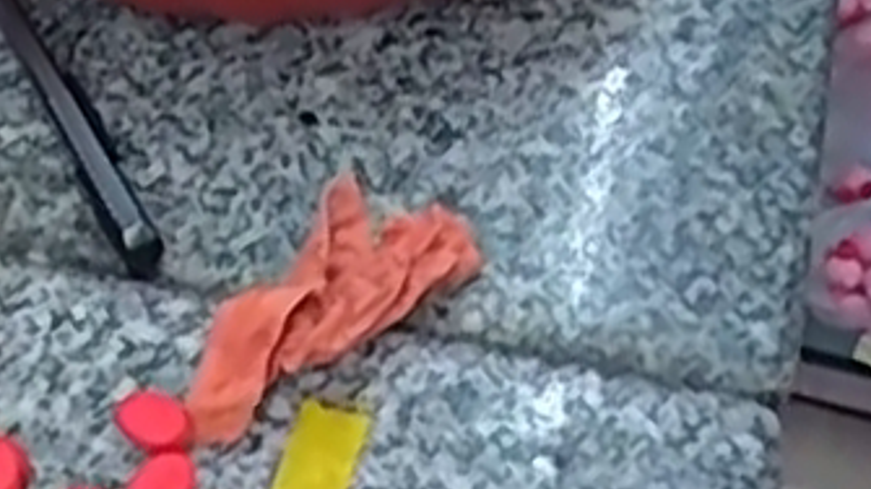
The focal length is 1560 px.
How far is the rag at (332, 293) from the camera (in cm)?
38.6
